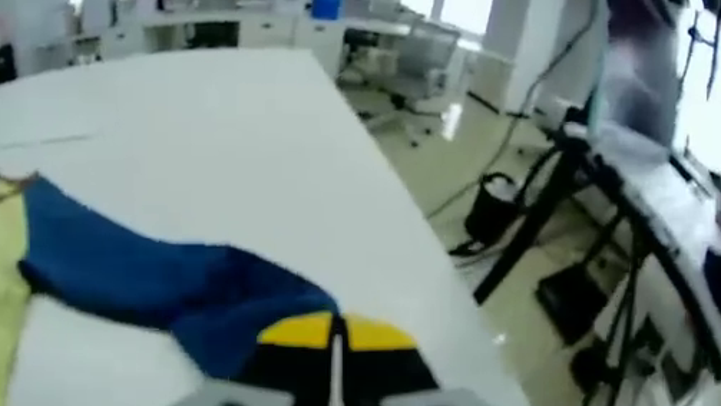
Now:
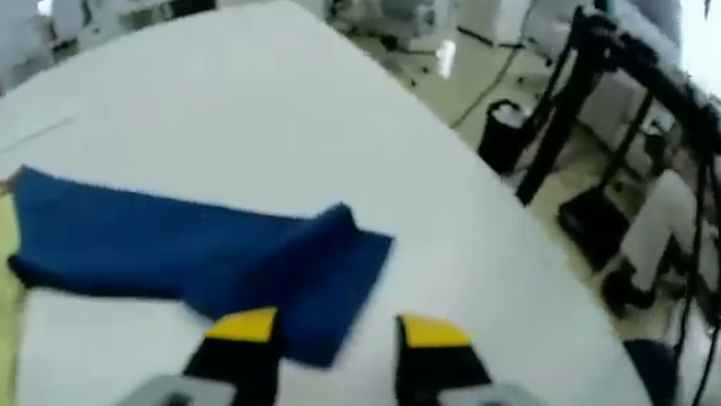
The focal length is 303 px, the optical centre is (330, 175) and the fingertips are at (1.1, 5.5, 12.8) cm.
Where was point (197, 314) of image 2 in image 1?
[182, 349]
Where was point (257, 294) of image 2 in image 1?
[237, 340]
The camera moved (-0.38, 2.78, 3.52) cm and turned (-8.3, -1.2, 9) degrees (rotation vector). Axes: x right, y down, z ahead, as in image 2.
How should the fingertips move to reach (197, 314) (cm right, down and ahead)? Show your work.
Same point in image 1: (182, 349)
Lens distortion: too large to triangulate
Depth by eye ≈ 14.0 cm
Right of the camera ≈ -7.2 cm
Down from the camera ≈ 7.5 cm
Offset = (right, down, depth) - fingertips = (-7.2, 7.5, 14.0) - (1.1, 5.5, 12.8) = (-8.3, 2.0, 1.2) cm
Would the fingertips close on that exact spot? no
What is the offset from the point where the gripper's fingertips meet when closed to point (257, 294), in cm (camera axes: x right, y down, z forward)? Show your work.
Same point in image 1: (237, 340)
Lens distortion: too large to triangulate
Depth by eye ≈ 13.6 cm
Right of the camera ≈ -3.6 cm
Down from the camera ≈ 5.8 cm
Offset = (right, down, depth) - fingertips = (-3.6, 5.8, 13.6) - (1.1, 5.5, 12.8) = (-4.7, 0.3, 0.8) cm
Would the fingertips close on that exact spot? maybe
